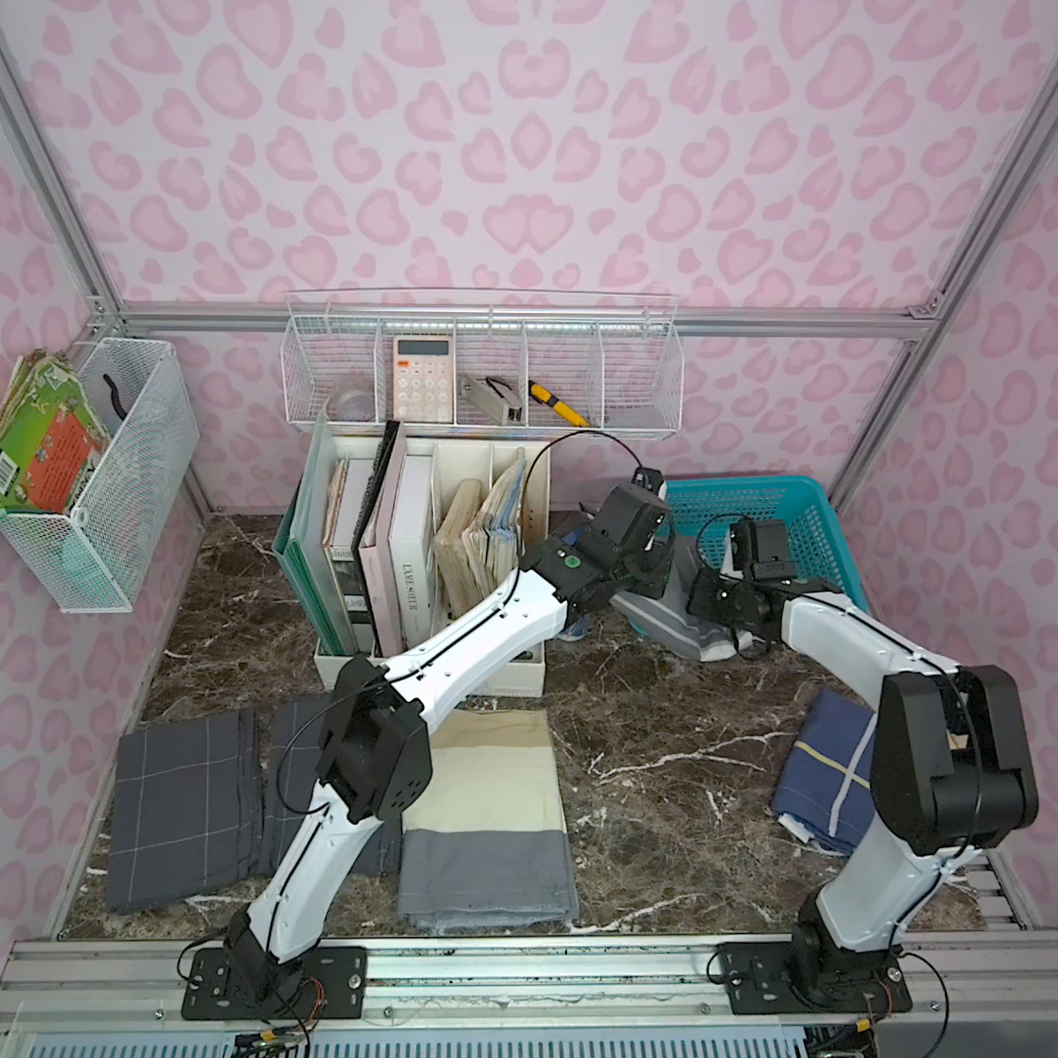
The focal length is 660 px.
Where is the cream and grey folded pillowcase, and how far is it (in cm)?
(493, 852), 83.0 cm
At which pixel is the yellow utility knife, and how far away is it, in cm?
(563, 409), 99.6 cm
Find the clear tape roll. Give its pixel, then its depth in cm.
(357, 407), 100.0 cm
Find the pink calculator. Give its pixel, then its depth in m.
(424, 389), 0.966 m
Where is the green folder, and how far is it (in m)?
(299, 550), 0.772 m
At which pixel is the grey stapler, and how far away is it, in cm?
(490, 392), 100.9 cm
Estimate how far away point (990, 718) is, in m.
0.493
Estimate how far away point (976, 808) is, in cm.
48.4
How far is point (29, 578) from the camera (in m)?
0.773
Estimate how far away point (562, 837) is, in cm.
84.4
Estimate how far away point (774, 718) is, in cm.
96.2
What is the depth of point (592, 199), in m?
0.866
